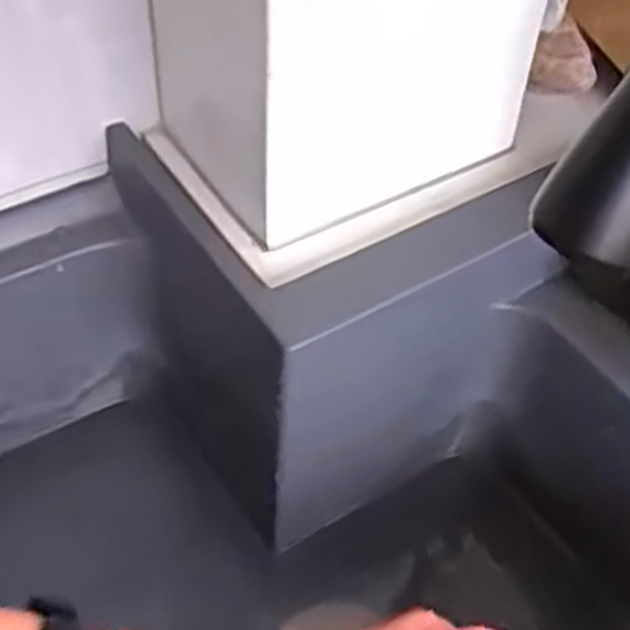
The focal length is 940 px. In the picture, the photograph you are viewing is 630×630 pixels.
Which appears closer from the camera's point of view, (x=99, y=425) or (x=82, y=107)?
(x=82, y=107)

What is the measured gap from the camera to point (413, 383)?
25.42 inches

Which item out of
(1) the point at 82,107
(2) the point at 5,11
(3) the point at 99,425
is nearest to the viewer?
(2) the point at 5,11

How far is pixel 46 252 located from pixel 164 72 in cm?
14.5

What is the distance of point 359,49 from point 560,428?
29.6cm

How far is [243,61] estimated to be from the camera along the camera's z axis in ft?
1.93

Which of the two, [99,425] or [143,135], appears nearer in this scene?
[143,135]

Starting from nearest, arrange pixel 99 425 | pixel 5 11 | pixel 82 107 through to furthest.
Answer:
pixel 5 11, pixel 82 107, pixel 99 425

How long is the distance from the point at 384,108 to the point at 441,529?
351mm

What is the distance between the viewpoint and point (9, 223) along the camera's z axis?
64.1 centimetres

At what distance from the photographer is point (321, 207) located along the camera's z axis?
611 mm

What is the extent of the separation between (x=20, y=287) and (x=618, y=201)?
43.5 centimetres

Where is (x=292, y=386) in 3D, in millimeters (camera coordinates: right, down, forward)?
(-13, 43, 576)

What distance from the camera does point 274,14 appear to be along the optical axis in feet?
1.63

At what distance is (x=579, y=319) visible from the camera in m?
0.64

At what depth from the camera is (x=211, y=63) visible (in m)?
0.60

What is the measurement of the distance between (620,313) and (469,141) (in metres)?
0.16

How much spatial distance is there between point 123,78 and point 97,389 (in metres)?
0.24

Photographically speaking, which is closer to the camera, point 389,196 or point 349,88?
point 349,88

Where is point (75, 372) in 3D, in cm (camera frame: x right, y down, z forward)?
(-17.6, 4.2, 71.1)

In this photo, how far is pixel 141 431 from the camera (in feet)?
2.50

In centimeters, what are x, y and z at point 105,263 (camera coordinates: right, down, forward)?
(-14.4, -3.6, 66.1)

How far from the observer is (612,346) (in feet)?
2.05
